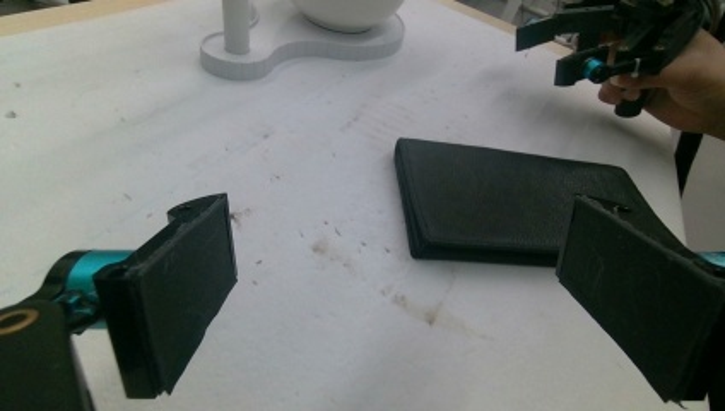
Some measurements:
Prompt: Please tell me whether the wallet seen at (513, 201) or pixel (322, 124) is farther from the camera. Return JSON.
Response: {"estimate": "pixel (322, 124)"}

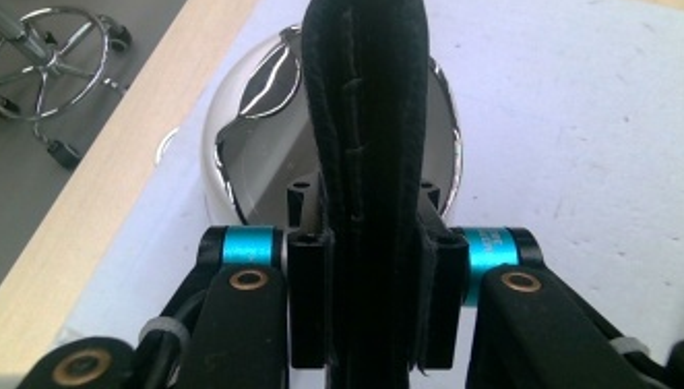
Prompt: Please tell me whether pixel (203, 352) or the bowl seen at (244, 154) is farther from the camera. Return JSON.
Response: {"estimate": "bowl seen at (244, 154)"}

